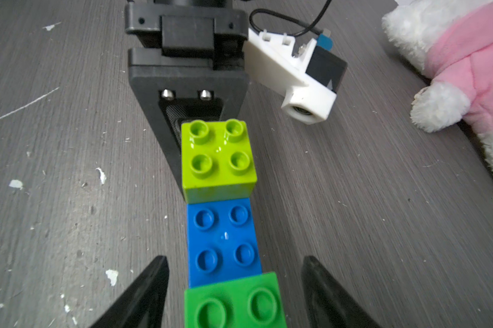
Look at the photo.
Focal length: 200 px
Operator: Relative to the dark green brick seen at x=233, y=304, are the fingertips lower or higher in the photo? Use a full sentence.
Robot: The fingertips are higher in the photo.
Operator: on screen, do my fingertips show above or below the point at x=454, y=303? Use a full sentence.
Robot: In the picture, the fingertips are above the point at x=454, y=303.
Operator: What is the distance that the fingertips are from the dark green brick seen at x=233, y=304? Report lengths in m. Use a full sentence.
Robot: From the end effector fingertips to the dark green brick seen at x=233, y=304 it is 0.030 meters.
